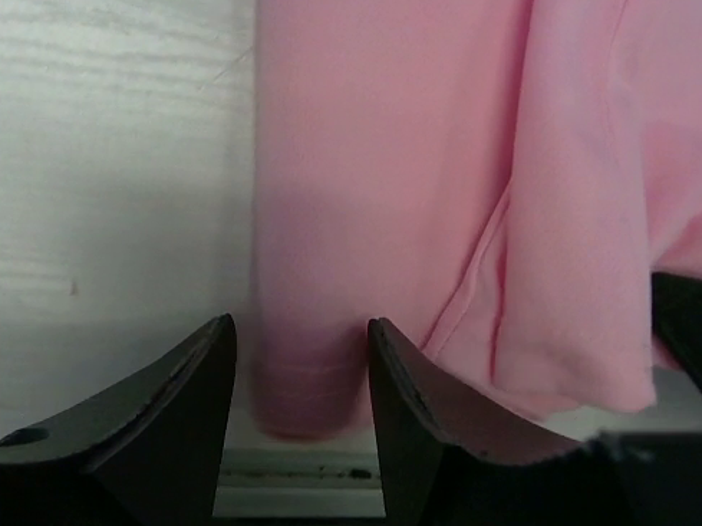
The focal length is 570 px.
- the surface at [437, 383] depth value (millimetres): 97
- the surface at [328, 32] to the surface at [19, 124] dist (millimetres): 77
- camera range to the surface at [628, 257] (millimetres): 151
- real distance the surface at [98, 101] to the surface at [241, 487] (millimetres): 112
- depth to the surface at [98, 101] (millimetres): 130
- the surface at [241, 487] depth estimate (millimetres): 162
- distance camera to the surface at [328, 32] (millimetres): 142
- the surface at [50, 187] camera range (millimetres): 129
